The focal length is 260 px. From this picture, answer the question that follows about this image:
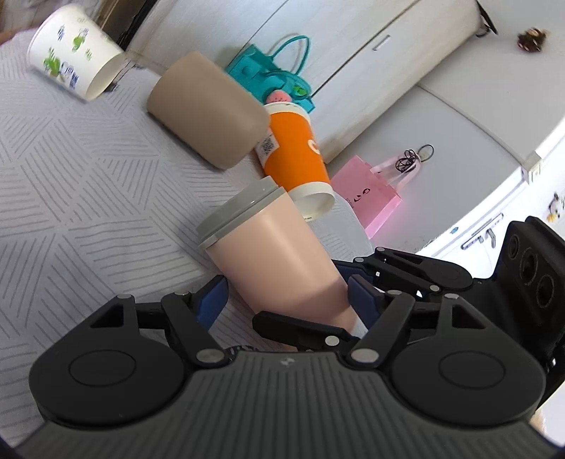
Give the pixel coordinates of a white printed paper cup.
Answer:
(71, 67)

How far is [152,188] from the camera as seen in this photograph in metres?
0.17

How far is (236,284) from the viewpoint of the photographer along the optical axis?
14.2cm

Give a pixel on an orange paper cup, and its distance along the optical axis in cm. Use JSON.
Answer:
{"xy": [295, 155], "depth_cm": 27.3}

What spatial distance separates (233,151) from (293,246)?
0.12m

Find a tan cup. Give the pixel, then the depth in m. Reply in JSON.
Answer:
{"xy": [208, 109], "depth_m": 0.197}

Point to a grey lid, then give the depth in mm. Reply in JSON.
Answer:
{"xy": [240, 209], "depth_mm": 132}

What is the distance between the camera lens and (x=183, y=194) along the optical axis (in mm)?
189

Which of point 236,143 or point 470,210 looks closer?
point 236,143

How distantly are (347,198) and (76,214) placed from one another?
1004 mm

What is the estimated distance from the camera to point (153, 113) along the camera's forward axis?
0.20 meters

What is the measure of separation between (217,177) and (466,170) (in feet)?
2.93

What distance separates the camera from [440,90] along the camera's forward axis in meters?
0.95

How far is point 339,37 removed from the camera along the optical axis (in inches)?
31.29

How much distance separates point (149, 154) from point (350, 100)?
3.408 ft

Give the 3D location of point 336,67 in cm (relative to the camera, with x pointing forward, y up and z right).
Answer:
(89.5, 58.9, 19.4)

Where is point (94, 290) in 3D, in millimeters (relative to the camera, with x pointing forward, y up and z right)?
(99, -35, -93)

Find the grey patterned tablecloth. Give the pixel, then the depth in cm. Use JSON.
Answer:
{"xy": [71, 184], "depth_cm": 11.7}

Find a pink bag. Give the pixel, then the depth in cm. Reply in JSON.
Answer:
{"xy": [367, 198], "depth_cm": 97.0}

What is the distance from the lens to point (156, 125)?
21.1cm

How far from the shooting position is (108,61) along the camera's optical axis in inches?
5.45

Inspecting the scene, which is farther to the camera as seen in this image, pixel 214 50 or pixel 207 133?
pixel 214 50
